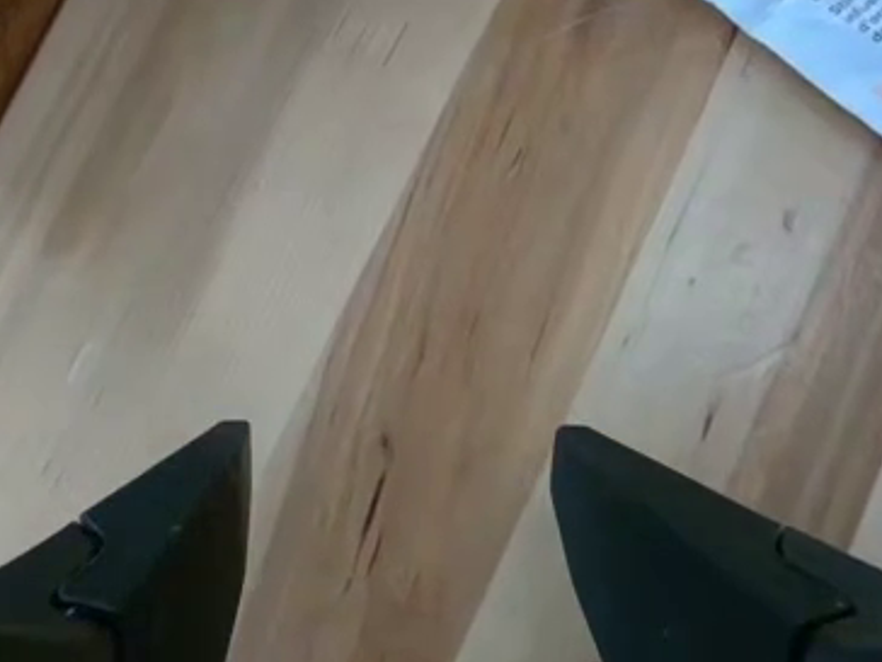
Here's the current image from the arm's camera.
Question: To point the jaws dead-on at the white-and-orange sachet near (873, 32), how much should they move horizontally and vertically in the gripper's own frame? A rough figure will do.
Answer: Right by 8 cm, up by 6 cm.

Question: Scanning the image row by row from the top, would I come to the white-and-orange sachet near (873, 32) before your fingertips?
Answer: Yes.

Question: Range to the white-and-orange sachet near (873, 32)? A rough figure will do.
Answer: 13 cm.

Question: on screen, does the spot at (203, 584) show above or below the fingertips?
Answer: Below.

